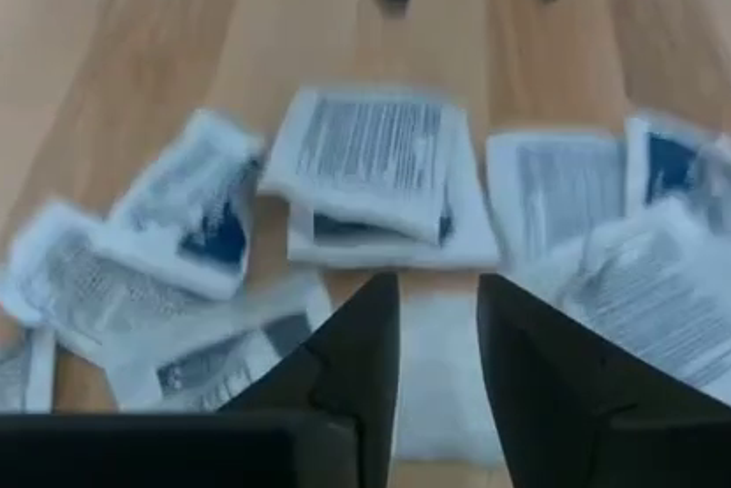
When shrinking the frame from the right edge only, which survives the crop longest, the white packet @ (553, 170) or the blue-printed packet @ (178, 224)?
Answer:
The blue-printed packet.
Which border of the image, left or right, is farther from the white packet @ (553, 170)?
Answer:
Left.
